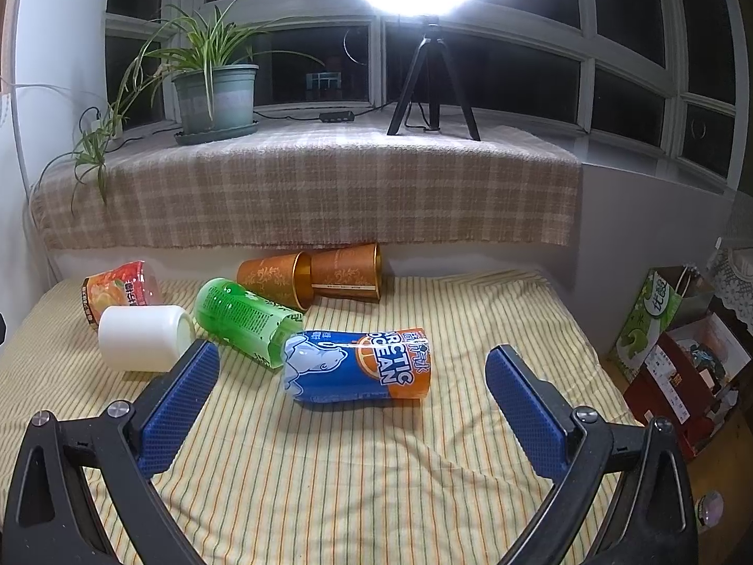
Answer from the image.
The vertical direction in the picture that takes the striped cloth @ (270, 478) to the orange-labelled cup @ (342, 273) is up.
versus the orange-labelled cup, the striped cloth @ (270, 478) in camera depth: closer
